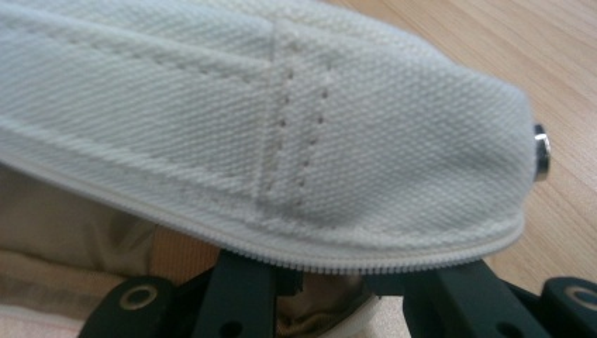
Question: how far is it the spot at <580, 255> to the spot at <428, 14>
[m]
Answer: About 0.145 meters.

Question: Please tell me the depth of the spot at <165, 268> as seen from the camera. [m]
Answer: About 0.096 meters.

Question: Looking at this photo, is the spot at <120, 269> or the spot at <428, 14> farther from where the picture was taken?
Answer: The spot at <428, 14>.

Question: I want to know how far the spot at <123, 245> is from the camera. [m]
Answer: About 0.097 meters.

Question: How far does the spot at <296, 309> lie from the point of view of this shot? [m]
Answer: About 0.090 meters.

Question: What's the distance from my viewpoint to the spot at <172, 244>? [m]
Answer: About 0.098 meters.

